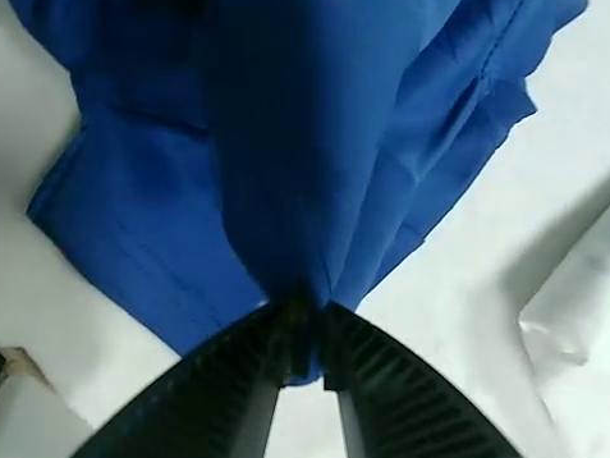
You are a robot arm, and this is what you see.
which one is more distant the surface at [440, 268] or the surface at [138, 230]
the surface at [440, 268]
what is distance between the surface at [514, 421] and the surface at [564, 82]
~15.6 centimeters
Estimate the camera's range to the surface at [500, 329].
~25.5 centimeters
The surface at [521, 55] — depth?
~22.5 centimeters
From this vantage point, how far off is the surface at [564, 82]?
~24.7 centimeters
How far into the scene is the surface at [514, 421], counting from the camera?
~26.4 centimeters
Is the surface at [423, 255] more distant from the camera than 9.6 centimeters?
yep
